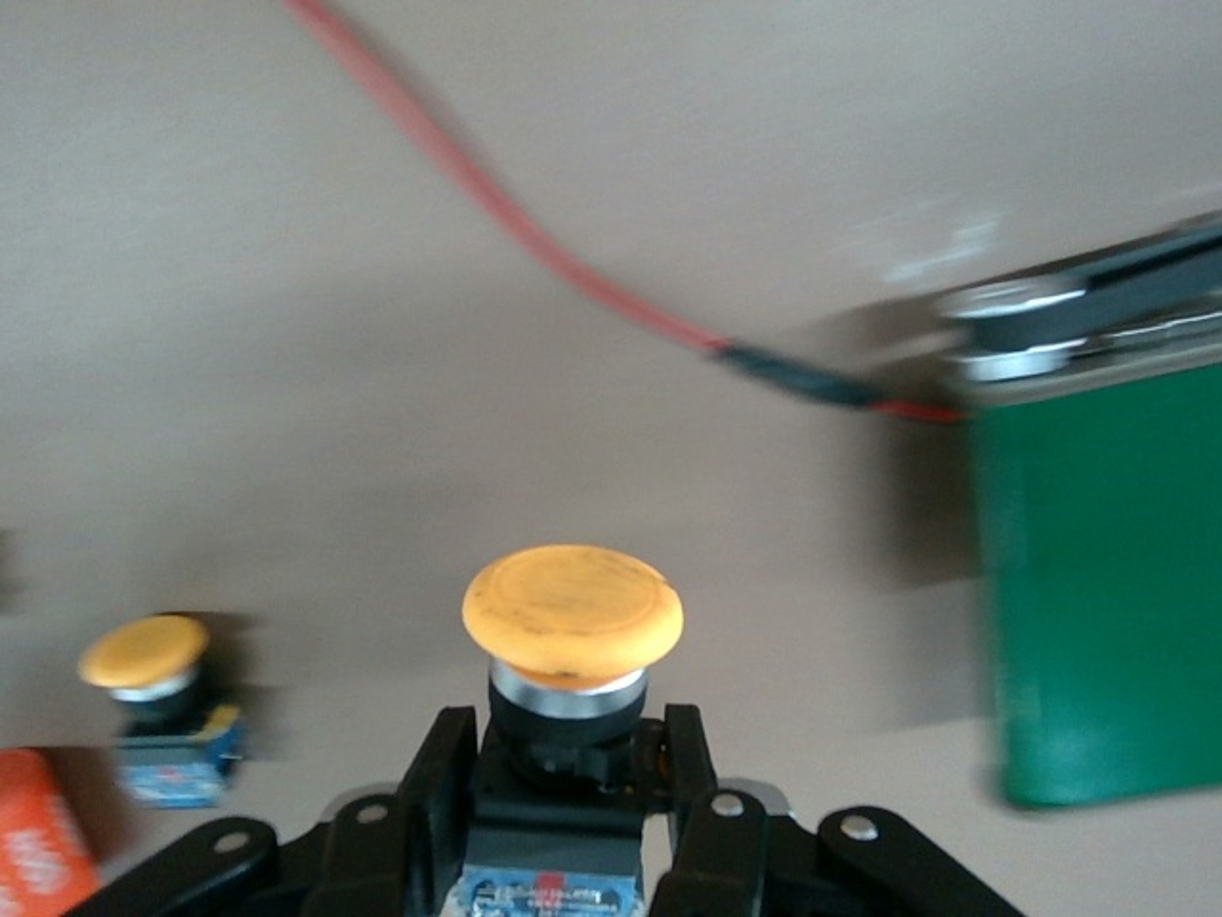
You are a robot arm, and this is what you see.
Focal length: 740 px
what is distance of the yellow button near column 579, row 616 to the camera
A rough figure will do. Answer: 13 centimeters
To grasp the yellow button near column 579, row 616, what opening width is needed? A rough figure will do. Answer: 4 centimeters
